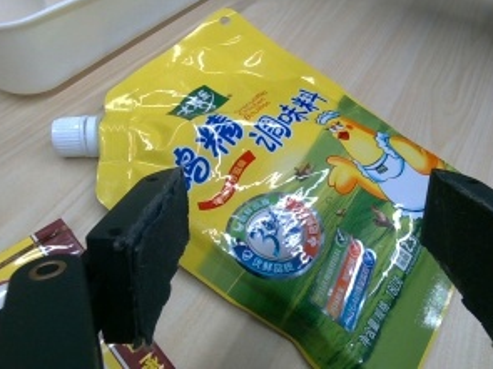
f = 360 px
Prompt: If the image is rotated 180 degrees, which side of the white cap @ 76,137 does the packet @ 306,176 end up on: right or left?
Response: Left

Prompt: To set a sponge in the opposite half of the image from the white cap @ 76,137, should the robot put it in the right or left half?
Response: Right

